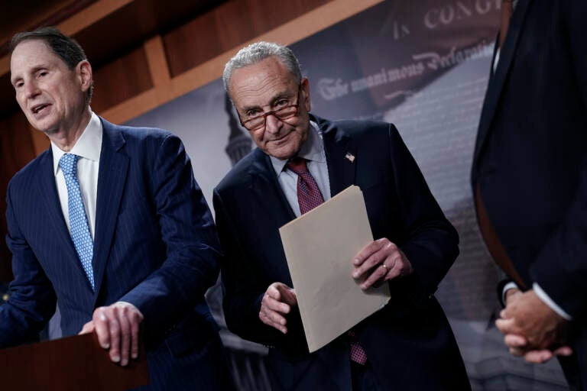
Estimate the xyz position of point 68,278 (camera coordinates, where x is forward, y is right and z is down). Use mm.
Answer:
(1938, -642, 236)

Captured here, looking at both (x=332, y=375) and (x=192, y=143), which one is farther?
(x=192, y=143)

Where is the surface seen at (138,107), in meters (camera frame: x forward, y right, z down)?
(4.26, -0.97, -0.55)

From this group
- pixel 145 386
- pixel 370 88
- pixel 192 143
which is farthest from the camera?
pixel 192 143

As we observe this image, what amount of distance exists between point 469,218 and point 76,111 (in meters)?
1.78

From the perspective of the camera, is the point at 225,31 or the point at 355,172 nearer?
the point at 355,172

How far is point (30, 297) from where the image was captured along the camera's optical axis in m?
2.12

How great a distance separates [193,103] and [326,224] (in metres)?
2.47

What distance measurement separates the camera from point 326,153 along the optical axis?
2098 millimetres

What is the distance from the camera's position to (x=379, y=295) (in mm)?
1812

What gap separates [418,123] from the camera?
3145 millimetres

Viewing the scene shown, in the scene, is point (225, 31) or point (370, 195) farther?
point (225, 31)

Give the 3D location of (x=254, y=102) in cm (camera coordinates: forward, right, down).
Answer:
(210, -12, -29)

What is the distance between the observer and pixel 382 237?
6.71 feet

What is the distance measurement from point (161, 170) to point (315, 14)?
180cm

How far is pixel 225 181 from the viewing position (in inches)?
87.7

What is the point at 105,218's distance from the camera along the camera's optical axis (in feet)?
6.24

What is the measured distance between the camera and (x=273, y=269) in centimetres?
207

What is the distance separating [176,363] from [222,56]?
2348 mm

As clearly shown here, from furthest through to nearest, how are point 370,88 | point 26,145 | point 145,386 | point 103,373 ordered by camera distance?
point 26,145, point 370,88, point 145,386, point 103,373

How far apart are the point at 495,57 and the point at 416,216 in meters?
0.78

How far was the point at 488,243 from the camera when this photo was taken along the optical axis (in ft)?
4.51

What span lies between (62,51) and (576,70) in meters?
1.54
